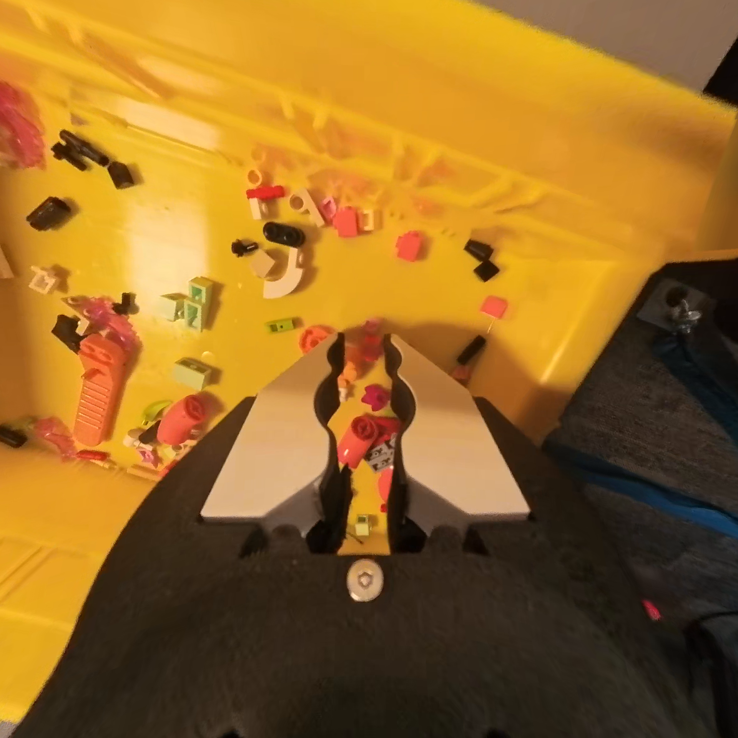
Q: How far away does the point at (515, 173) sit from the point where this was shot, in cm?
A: The camera is 5.9 centimeters from the point at (515, 173).
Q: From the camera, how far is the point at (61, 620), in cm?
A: Depth: 13.0 centimeters.
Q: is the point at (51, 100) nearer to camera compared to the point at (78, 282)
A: yes
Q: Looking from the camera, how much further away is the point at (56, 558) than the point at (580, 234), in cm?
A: Estimated 6.6 centimeters.
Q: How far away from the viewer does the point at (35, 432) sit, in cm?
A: 17.8 centimeters from the camera.
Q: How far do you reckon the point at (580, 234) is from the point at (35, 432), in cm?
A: Around 27.6 centimeters, point to point.
